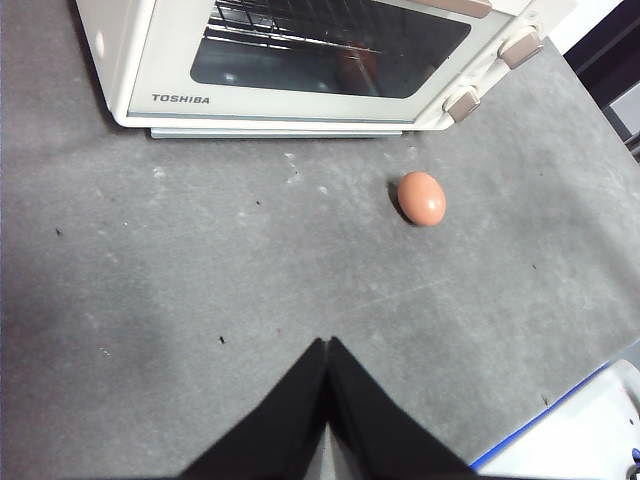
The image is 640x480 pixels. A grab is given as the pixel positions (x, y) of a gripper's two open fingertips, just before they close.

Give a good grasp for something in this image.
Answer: [[384, 178], [443, 229]]

